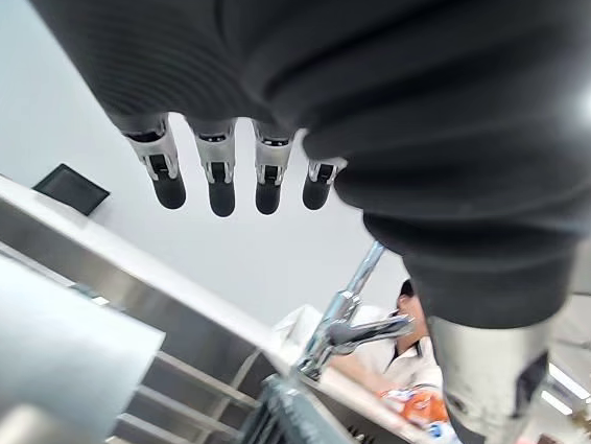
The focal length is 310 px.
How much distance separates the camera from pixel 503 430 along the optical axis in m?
0.071

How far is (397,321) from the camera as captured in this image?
393 mm

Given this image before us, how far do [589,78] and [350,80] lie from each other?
2.8 cm

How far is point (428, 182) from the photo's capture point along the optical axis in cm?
4.7

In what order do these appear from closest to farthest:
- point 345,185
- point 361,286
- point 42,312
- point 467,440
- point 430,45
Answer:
1. point 430,45
2. point 345,185
3. point 467,440
4. point 42,312
5. point 361,286

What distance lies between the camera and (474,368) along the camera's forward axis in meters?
0.065

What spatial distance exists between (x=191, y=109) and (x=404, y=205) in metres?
0.048

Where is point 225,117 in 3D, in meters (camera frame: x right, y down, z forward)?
(-0.016, -0.023, 0.072)

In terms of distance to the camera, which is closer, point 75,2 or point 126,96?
point 75,2

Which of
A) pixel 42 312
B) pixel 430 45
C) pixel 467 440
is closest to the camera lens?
pixel 430 45

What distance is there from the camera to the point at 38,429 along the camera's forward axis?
0.100 m

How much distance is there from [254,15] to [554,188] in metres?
0.046

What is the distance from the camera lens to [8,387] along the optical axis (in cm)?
9.9

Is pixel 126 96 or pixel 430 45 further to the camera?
pixel 126 96

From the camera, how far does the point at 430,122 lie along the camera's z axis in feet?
0.149

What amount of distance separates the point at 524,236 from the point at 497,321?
0.019 meters

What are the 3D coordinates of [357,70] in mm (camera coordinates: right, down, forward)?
(9, -21, 46)

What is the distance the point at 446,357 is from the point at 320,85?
0.204 ft

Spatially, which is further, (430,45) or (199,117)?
(199,117)

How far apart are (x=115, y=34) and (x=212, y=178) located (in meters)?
0.091

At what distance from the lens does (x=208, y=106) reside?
2.62 inches

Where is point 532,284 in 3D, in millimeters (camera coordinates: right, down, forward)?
(36, 10, 48)

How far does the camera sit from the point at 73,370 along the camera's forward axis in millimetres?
110
